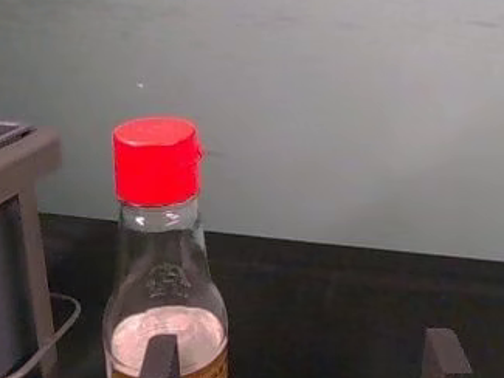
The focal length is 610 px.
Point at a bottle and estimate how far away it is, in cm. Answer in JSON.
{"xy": [165, 295], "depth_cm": 21.6}
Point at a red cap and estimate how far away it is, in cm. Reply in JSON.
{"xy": [155, 149], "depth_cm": 19.6}
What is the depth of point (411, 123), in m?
0.75
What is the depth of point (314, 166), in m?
0.80
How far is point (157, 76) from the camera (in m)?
0.80
